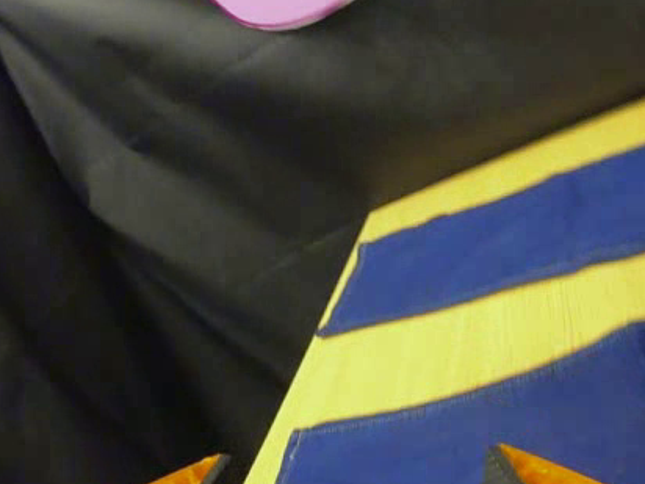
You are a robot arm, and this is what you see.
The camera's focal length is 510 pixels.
Prompt: Report the depth value at point 357,118.
Response: around 28 in

Prompt: Report the depth value at point 592,43.
Response: around 22 in

Prompt: Report the depth value at point 429,174.
Response: around 29 in

Prompt: Report the depth value at point 498,367.
Response: around 14 in

Prompt: Report the depth value at point 61,71.
Response: around 29 in

